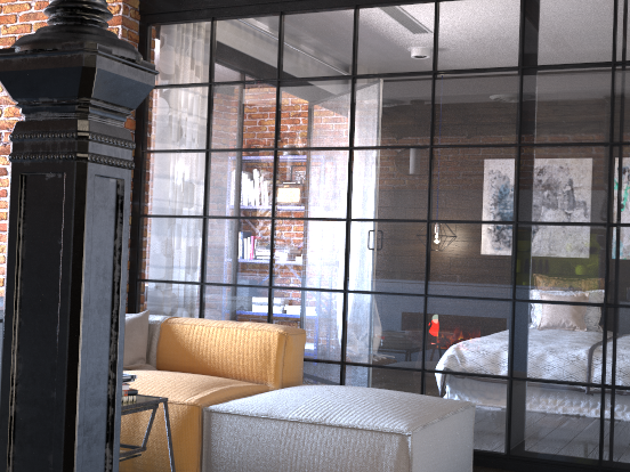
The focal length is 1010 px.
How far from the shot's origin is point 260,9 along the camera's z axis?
5.56m

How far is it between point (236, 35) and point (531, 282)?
208cm

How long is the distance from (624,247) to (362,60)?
161 centimetres

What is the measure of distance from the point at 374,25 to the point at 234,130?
952mm

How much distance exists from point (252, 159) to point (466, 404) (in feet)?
5.93

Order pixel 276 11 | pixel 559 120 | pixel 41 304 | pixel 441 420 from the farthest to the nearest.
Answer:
pixel 276 11, pixel 559 120, pixel 441 420, pixel 41 304

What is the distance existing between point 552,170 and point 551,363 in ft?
3.00

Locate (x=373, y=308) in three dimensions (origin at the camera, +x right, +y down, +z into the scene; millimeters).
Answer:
(298, 373, 5263)

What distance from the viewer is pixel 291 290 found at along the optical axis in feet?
17.8

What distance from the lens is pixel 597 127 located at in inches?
193

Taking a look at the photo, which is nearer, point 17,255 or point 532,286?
point 17,255

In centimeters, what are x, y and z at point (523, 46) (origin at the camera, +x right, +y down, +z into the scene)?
(100, -92, 503)

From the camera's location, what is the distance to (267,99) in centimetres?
554

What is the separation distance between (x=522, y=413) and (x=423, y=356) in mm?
538

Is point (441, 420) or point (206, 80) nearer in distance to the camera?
point (441, 420)

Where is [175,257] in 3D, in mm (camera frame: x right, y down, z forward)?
(-795, 120, 5714)

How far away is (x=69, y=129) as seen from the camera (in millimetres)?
1525

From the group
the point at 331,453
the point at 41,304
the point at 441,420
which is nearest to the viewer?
the point at 41,304

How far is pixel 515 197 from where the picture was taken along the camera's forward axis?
502 cm

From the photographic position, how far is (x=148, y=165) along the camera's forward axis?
19.0 ft

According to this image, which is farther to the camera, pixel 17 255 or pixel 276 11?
pixel 276 11

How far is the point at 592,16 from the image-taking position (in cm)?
492

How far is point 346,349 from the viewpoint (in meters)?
5.31
